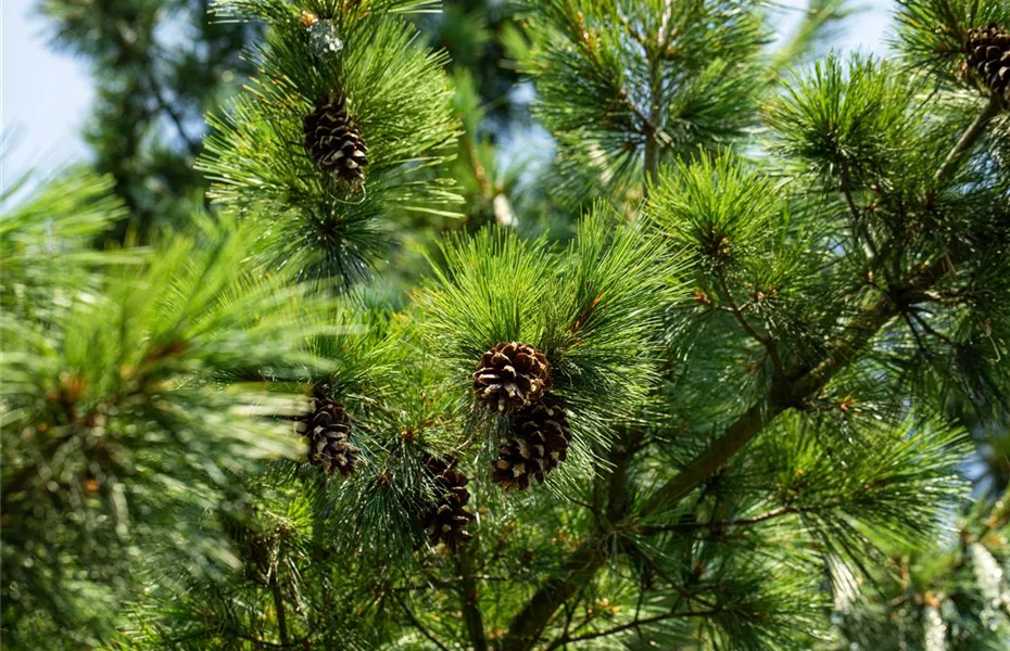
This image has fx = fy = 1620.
Q: For the log: distance between pixel column 62, row 291 and the cluster of pine cone seen at column 525, row 413 in centimetres? Round it. Write numbers in words.
A: Thirty-three centimetres
Q: How far is the small pine cone seen at column 532, row 446 away from the brown branch seen at column 719, row 524 in centimetres? Round it. Write numbers in words.
A: Thirty-five centimetres
Q: The brown branch seen at column 719, row 524 or the cluster of pine cone seen at column 525, row 413: which one is farther away from the camera?
A: The brown branch
Q: Which one is less deep in the scene, the small pine cone seen at column 532, row 446 or the pine branch seen at column 969, row 137?
A: The small pine cone
Q: Which is at less depth: pixel column 223, row 344 or pixel column 307, row 179?
A: Pixel column 223, row 344
